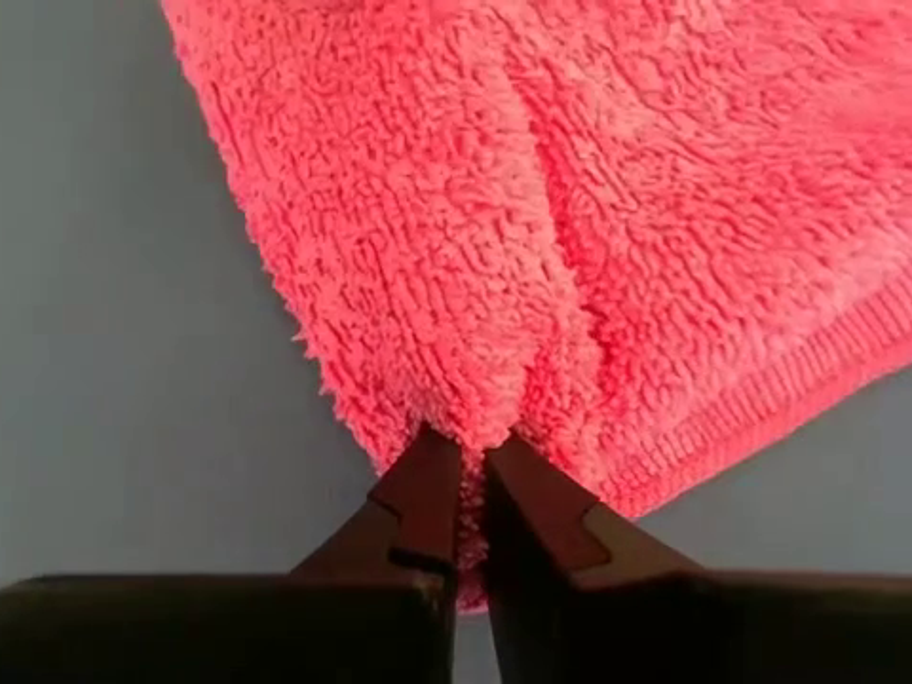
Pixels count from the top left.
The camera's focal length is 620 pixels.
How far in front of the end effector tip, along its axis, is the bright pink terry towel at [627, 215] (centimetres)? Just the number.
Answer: 2.0
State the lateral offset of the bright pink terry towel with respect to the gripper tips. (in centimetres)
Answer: right 3.2
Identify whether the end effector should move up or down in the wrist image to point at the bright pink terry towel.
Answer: up
